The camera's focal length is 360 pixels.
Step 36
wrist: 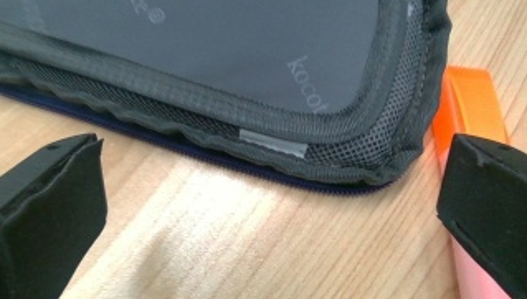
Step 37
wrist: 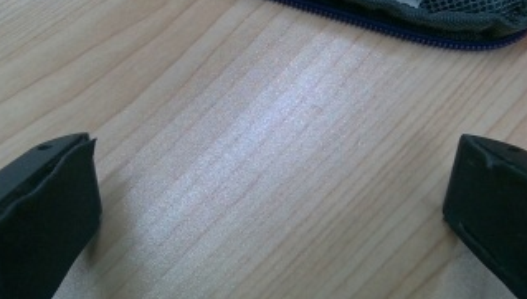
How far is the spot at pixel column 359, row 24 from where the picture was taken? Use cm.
Roughly 12.5 centimetres.
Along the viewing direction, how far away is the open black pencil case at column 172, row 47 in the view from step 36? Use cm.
Roughly 13.9 centimetres.
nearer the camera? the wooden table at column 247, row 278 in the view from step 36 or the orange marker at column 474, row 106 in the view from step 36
The wooden table.
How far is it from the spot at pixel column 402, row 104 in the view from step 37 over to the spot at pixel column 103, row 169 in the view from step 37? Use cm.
Roughly 9.3 centimetres.
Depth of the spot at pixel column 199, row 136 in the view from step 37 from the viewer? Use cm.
Roughly 10.6 centimetres.
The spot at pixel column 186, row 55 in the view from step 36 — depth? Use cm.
Roughly 13.9 centimetres.
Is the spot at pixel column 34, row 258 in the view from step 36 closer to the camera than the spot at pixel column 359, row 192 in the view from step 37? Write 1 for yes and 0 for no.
1
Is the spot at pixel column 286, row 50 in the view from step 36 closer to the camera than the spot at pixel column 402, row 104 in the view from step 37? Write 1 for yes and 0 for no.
0
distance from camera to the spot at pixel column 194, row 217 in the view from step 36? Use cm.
Roughly 12.9 centimetres.
